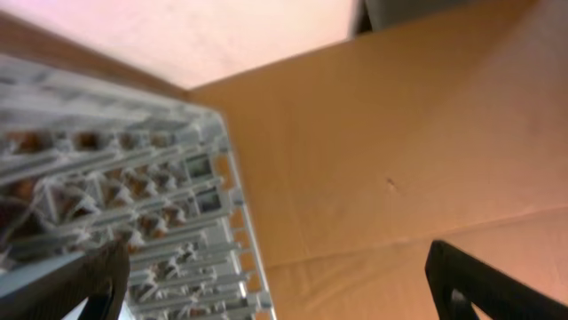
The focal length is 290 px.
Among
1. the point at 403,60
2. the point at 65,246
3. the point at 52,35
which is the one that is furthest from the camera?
the point at 403,60

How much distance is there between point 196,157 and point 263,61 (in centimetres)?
23.2

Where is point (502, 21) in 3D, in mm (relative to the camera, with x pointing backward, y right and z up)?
(-510, 396, 244)

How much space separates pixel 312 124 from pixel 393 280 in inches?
13.59

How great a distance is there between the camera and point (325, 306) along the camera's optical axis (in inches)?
23.06

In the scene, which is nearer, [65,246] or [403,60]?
[65,246]

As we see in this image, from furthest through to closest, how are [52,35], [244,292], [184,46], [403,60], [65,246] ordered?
[403,60], [244,292], [184,46], [52,35], [65,246]

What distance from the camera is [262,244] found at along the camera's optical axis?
603 mm

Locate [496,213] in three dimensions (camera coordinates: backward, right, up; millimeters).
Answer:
(-523, 395, -101)

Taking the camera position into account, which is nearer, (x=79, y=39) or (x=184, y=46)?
(x=79, y=39)

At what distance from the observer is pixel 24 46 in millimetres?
284

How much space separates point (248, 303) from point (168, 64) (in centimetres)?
42.4

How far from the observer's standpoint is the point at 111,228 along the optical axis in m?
0.306

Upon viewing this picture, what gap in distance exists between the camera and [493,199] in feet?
1.718

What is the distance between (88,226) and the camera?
0.907 ft

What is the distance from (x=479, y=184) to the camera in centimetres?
52.6

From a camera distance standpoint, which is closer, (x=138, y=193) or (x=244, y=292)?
(x=138, y=193)

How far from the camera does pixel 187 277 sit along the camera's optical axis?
40.7 centimetres

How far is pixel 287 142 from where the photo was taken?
587mm

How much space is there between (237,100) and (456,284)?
565 millimetres

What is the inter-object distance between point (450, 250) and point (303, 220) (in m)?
0.515

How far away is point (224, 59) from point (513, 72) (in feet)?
1.695

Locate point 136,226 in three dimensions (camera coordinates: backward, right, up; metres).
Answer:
(-0.345, -0.175, -0.081)
